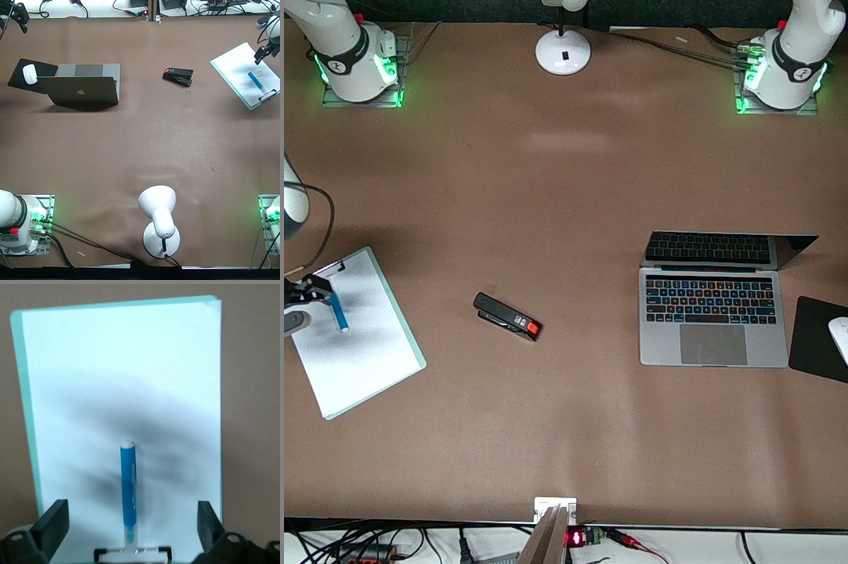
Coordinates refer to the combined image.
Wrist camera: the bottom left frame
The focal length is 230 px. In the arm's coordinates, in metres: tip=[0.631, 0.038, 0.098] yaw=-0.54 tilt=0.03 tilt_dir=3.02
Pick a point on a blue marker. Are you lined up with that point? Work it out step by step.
Blue marker: at (128, 485)
Where the gripper would land: (142, 465)
Offset right in the picture ≈ -0.016 m
Offset up in the picture ≈ -0.018 m
Picture right, in the arm's axes = (cos(yaw), sin(yaw)) = (cos(-0.54), sin(-0.54)) = (0.858, -0.514)
Picture up, in the arm's axes = (-sin(yaw), cos(yaw)) = (0.514, 0.858)
Move = offset right × picture right + offset up × picture up = -0.016 × (0.858, -0.514) + (-0.018) × (0.514, 0.858) = (-0.023, -0.007) m
New position = tip + move = (0.631, 0.038) + (-0.023, -0.007) = (0.608, 0.031) m
Distance to move = √((-0.023)² + (-0.007)²) = 0.024 m
Lined up (within 0.02 m)? 0.024 ≥ 0.02, so no
